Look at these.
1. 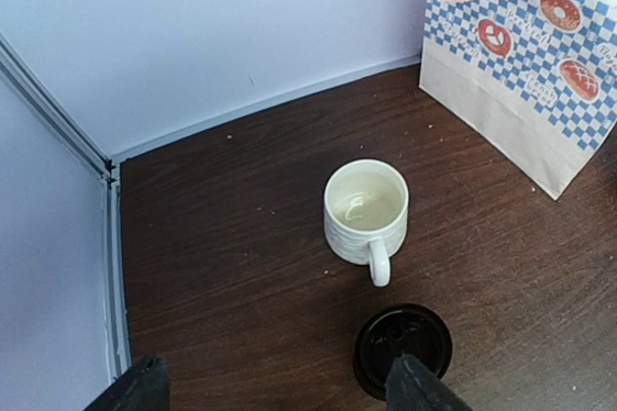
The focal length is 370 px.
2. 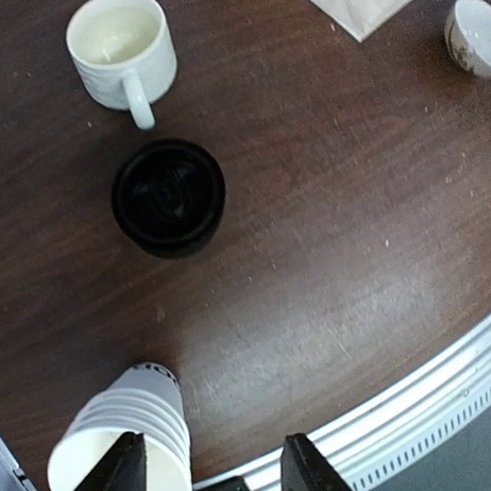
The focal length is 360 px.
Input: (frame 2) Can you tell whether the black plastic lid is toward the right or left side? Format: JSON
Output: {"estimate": "left"}
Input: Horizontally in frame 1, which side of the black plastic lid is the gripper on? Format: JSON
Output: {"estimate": "left"}
